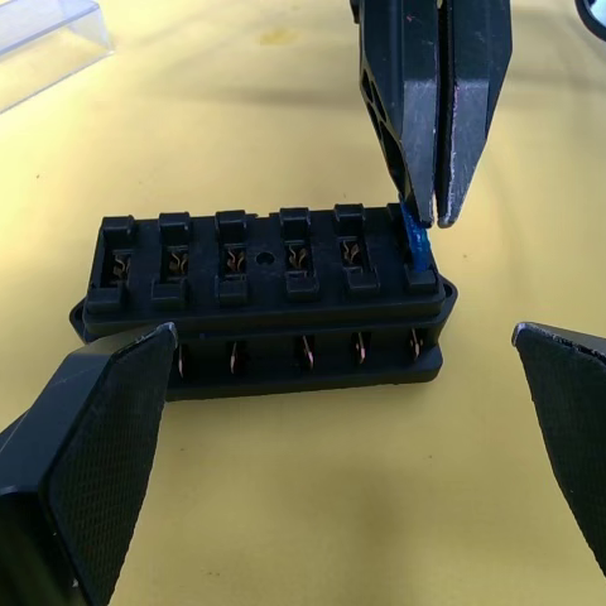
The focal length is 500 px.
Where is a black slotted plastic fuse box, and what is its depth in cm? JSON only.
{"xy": [296, 299], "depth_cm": 12.4}
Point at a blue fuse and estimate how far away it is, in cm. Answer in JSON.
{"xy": [417, 234], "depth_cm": 12.7}
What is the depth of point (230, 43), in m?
0.254
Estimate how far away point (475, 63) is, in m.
0.106
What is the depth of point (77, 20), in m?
0.246
